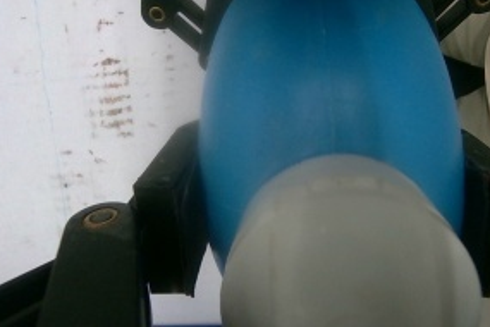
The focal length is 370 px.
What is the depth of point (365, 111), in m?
0.073
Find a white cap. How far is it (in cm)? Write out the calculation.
Location: (349, 257)
Endpoints: (234, 240), (459, 240)
Span in the image = 459 - 234 = 225 px
Physical span ≈ 3.6 cm
Depth = focal length × physical span / span in the image = 370 × 3.6 / 225 = 5.9 cm
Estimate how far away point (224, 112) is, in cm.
8.0
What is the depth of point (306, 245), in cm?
5.6
